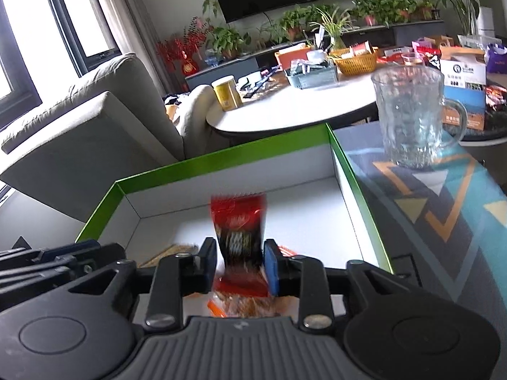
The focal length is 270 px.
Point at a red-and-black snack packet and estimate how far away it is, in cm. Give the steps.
Position in the image: (237, 217)
Opposite edges: (238, 197), (238, 268)
Size in pixels = 268 - 197 = 71 px
True size: about 3.8 cm
Depth = focal length * true size / size in pixels = 270 * 3.8 / 71 = 14.5 cm
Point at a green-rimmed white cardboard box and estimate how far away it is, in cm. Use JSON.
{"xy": [317, 211], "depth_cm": 26.0}
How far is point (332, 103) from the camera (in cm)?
70.5
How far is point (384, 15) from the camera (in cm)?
181.3
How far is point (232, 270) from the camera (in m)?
0.135
